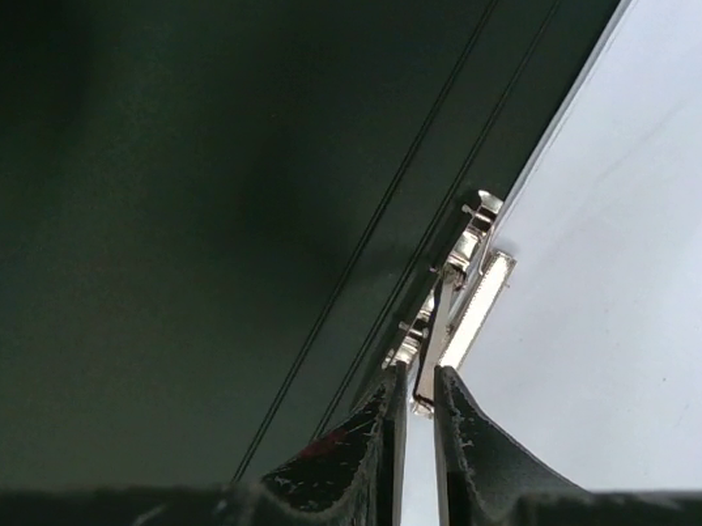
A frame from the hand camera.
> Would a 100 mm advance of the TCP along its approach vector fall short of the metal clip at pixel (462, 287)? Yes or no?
no
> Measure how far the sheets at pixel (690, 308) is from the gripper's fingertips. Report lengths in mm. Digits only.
155
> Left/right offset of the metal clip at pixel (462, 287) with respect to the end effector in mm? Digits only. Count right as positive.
14
